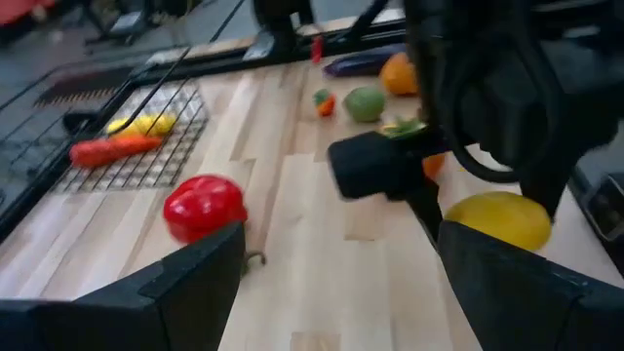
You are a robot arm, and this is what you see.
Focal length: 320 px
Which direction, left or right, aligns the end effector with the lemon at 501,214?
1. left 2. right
2.
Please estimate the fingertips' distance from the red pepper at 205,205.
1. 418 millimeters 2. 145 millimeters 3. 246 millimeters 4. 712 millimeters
3.
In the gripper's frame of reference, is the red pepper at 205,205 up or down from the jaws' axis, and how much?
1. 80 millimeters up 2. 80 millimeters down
2.
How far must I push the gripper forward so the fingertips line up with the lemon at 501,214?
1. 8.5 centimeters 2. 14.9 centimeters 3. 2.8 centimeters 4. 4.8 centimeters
1.
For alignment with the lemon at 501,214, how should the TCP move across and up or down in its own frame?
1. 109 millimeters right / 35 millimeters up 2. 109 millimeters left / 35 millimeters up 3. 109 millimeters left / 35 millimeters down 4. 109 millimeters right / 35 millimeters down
4.
